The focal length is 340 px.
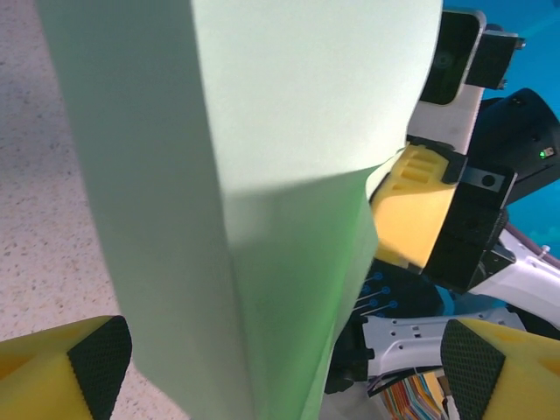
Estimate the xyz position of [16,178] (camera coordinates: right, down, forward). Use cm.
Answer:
(-24.2, -2.8, 30.9)

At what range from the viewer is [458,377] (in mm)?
84

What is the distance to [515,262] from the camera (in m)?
0.30

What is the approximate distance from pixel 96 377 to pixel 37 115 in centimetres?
37.5

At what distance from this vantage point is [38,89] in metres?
0.37

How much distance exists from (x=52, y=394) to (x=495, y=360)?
8.9cm

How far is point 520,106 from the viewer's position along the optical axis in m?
0.22

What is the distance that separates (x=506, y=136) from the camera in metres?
0.22

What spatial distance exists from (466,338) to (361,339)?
1.248ft

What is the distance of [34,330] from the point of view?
27.2 centimetres

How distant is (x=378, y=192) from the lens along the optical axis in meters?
0.12

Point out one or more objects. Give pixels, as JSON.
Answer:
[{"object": "paper", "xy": [262, 175]}]

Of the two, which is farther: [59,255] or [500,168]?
[59,255]

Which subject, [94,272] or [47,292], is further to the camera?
[94,272]

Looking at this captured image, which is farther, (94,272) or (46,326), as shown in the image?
(94,272)

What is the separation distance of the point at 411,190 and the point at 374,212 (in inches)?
0.68

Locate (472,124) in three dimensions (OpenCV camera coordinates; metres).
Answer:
(0.098, -0.043, 0.172)

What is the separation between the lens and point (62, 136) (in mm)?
371
